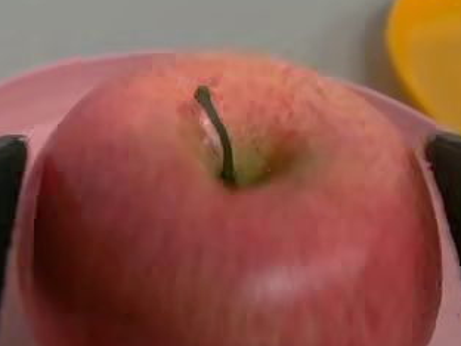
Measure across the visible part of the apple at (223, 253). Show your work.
True span: about 6.3 cm
Endpoints: (24, 253), (439, 253)
Span in the image = 439 - 24 = 415 px
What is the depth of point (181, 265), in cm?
7.3
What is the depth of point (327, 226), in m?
0.078
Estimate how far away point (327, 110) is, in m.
0.101
